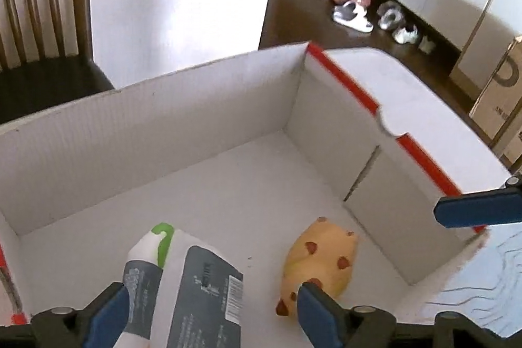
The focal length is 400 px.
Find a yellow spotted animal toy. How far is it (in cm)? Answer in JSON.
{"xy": [321, 261], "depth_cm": 26.5}
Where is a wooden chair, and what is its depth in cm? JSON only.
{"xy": [8, 17], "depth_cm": 80.9}
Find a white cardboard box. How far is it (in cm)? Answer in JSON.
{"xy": [139, 139], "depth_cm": 29.6}
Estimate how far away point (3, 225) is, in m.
0.24
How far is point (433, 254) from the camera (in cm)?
27.2
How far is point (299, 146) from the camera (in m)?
0.38
